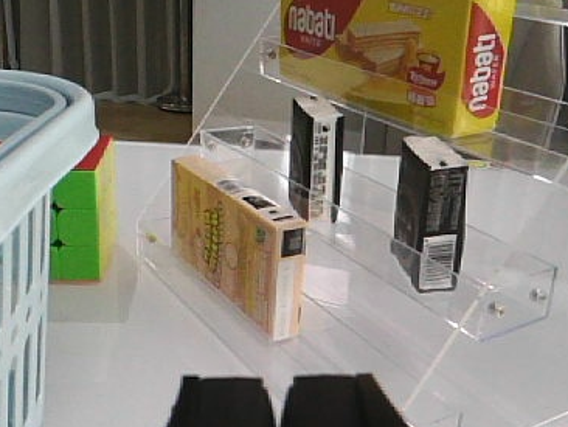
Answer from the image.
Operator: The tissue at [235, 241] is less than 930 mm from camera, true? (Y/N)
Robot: Y
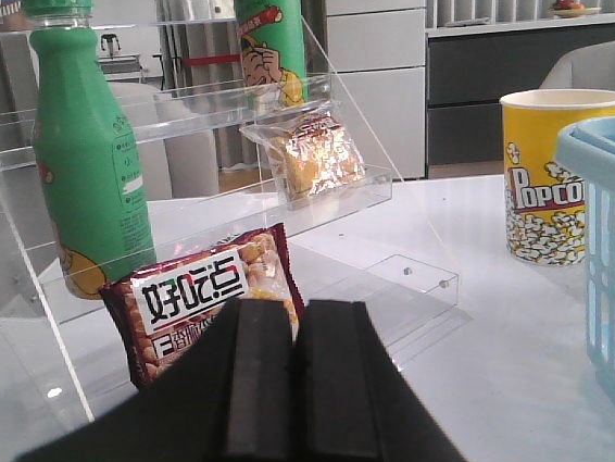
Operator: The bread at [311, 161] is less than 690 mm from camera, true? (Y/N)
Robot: Y
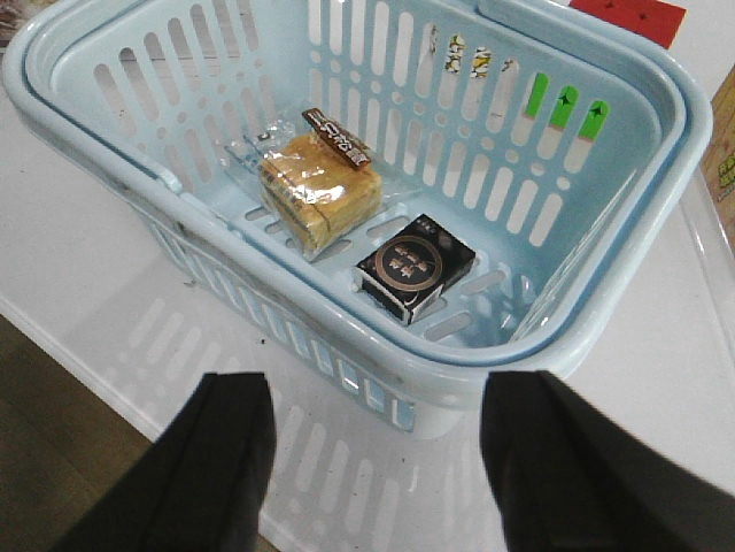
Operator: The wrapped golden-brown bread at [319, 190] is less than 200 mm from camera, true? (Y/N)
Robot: N
